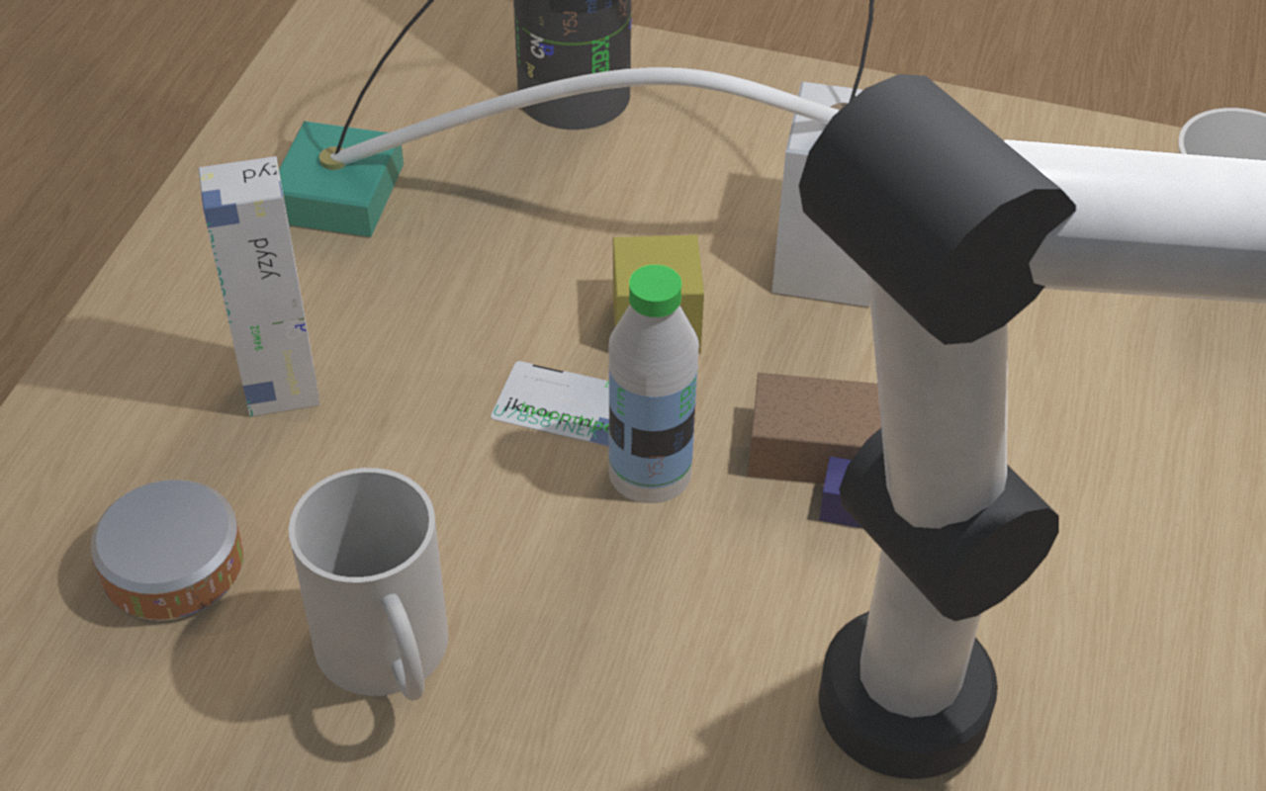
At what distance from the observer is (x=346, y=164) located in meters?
1.27

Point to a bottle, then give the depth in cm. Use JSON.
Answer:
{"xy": [652, 390], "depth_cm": 102.9}

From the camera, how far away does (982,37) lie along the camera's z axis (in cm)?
259.8

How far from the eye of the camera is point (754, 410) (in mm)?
1106

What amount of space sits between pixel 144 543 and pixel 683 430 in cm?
32.5

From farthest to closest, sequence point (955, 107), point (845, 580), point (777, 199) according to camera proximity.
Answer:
point (777, 199), point (845, 580), point (955, 107)

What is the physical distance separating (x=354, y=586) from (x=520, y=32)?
1.751 ft

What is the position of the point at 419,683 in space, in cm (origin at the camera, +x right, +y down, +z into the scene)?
(-11.4, 15.4, 94.8)

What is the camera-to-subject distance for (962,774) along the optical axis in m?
0.98

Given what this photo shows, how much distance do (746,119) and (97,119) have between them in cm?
137.8

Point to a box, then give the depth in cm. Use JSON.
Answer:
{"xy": [259, 284], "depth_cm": 107.0}

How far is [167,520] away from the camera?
3.442ft

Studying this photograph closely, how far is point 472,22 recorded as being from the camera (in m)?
1.44

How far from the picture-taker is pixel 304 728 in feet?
3.27

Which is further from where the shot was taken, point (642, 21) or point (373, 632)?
point (642, 21)

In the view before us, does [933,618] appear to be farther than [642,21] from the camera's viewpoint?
No

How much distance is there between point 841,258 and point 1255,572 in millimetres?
334

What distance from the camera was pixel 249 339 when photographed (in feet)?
3.61

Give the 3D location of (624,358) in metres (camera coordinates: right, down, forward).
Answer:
(-0.005, -0.021, 1.023)
